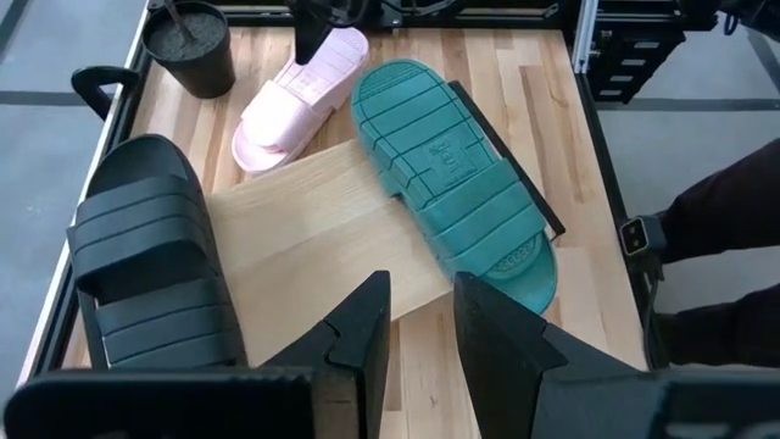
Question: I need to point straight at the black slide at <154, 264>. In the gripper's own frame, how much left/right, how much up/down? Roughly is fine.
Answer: It's 19 cm to the left and 8 cm down in the gripper's frame.

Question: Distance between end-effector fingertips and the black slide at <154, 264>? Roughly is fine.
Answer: Around 27 cm to the black slide at <154, 264>.

